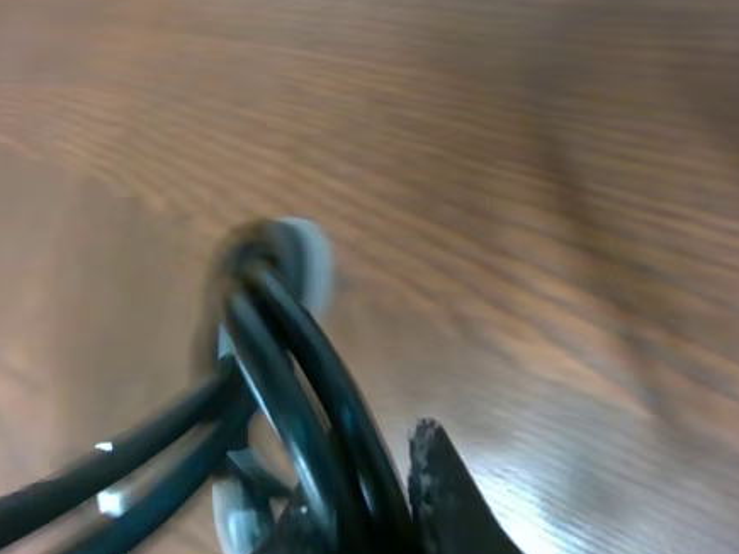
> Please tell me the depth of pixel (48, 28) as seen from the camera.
58.2 centimeters
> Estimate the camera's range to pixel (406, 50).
32.8 centimeters
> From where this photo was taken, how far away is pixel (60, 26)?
56.9 centimeters
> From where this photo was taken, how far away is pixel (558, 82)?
27.6 centimeters
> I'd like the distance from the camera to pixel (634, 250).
24.3 centimeters
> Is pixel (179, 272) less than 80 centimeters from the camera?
yes
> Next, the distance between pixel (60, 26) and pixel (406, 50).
43.6 centimeters
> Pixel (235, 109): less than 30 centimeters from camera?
no
